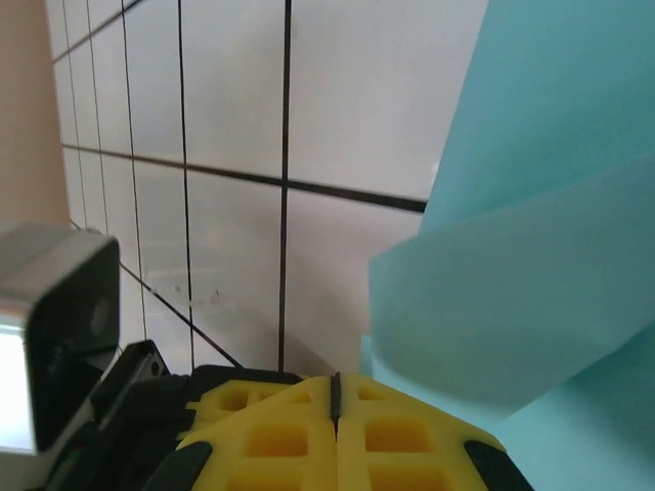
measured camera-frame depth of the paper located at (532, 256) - 9.1 centimeters
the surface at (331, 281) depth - 14.8 centimeters
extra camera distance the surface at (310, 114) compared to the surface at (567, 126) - 6.1 centimeters
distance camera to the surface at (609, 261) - 7.9 centimeters
